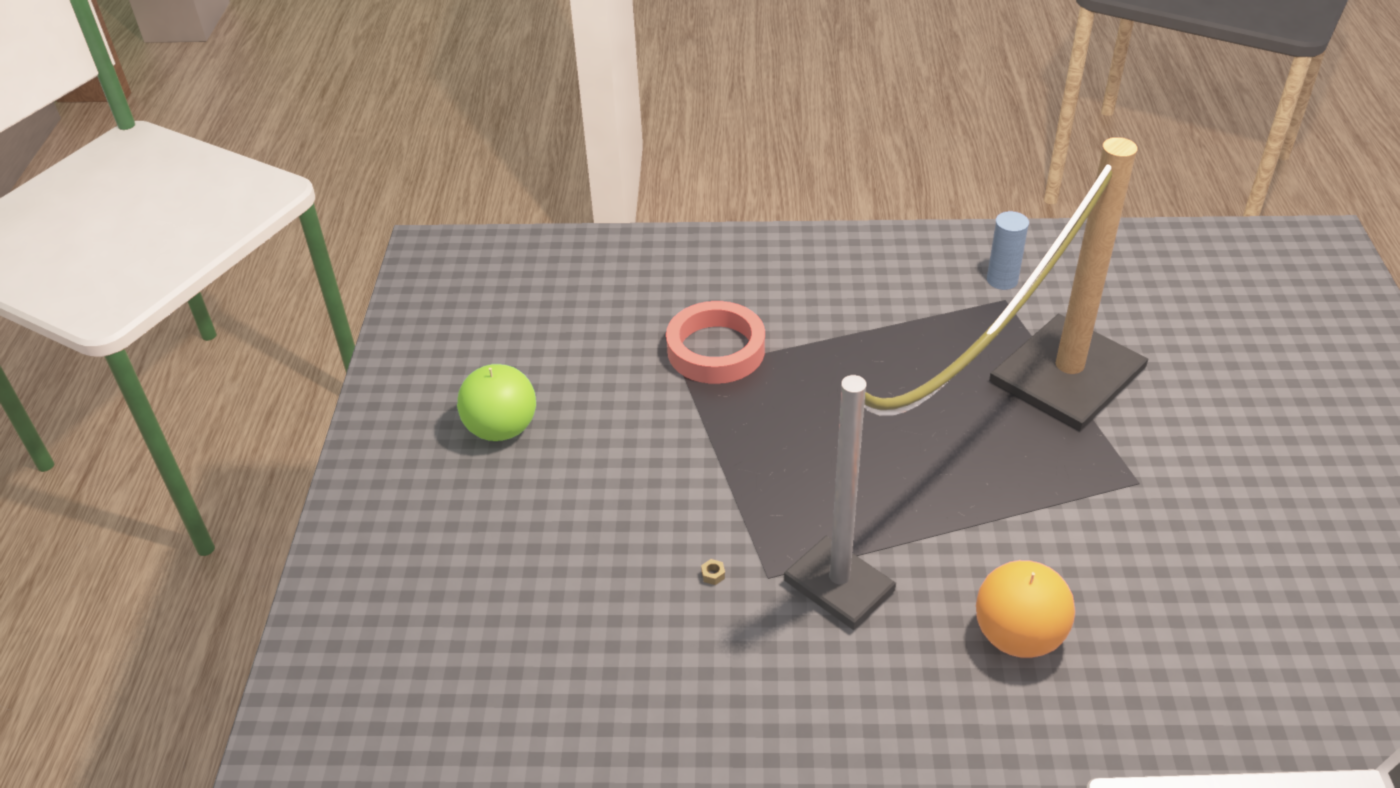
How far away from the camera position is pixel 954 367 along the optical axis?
1085 millimetres

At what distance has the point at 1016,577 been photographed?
1046 millimetres

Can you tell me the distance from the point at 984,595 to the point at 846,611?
0.117 m

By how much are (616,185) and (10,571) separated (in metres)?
1.194

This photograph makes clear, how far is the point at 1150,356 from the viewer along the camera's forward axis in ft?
4.381

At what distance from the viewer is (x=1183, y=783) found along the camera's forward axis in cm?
97.7

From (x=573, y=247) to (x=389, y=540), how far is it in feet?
1.498

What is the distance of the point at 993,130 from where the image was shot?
285.9 centimetres

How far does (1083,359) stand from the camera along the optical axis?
128.6cm

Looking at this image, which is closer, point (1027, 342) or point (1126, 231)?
point (1027, 342)

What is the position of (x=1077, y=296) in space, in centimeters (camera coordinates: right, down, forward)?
(36.1, -9.3, 123.3)

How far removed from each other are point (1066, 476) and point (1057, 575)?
0.183 m

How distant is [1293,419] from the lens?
49.77 inches

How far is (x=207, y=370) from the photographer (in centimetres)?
236.6

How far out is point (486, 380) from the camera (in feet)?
4.058

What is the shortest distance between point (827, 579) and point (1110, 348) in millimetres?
424

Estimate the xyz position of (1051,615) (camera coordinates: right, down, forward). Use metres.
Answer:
(0.281, 0.177, 1.030)

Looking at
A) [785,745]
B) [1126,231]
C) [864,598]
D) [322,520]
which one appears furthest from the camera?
[1126,231]

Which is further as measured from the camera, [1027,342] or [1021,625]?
[1027,342]

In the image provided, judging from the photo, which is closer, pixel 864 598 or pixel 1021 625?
pixel 1021 625

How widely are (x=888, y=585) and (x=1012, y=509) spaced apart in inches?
6.25

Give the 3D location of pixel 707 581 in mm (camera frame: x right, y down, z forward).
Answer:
(7, 166, 1139)

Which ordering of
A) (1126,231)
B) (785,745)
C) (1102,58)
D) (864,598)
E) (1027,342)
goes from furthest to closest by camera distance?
(1102,58) → (1126,231) → (1027,342) → (864,598) → (785,745)
